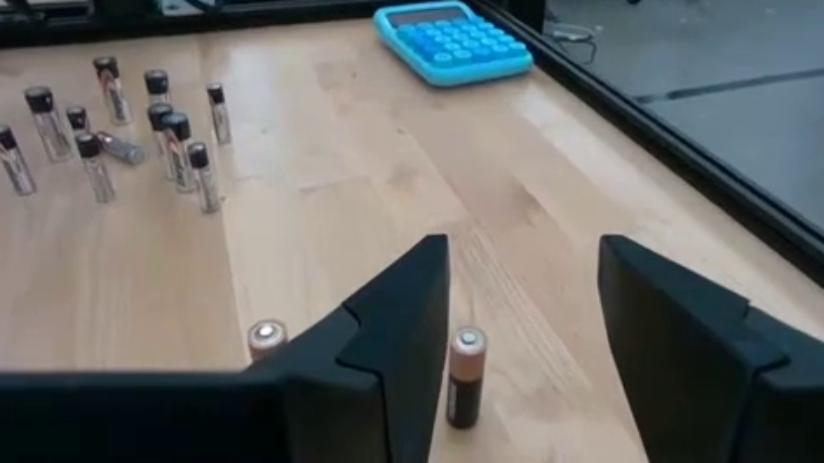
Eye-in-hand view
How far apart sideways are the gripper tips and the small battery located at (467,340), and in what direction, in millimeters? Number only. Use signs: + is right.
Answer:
-12
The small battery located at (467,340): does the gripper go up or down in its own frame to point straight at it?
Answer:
down
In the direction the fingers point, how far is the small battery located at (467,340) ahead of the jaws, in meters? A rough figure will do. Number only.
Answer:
0.08
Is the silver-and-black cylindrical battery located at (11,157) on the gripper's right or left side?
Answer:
left
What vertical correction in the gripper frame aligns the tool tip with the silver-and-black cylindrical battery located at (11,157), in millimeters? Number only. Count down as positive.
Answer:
59
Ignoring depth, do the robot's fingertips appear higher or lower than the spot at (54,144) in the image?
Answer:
lower
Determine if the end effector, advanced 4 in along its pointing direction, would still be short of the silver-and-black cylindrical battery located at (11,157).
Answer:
yep
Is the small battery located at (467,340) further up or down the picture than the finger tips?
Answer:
down
